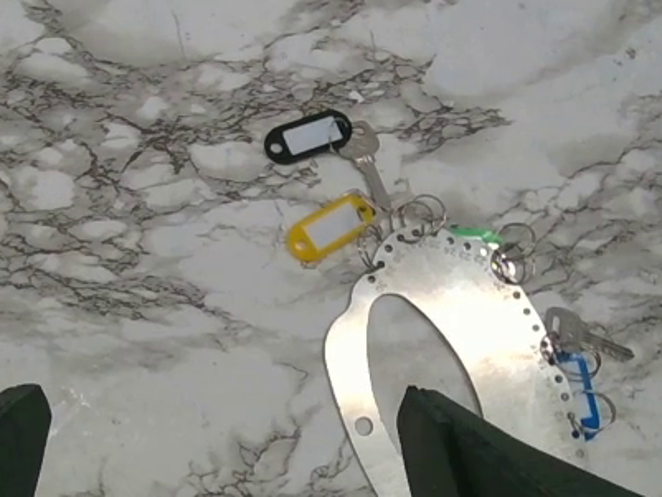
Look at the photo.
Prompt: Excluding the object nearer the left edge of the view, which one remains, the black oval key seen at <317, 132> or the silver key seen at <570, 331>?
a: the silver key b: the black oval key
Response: a

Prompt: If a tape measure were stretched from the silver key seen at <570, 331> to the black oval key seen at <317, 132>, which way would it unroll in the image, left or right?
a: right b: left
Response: b

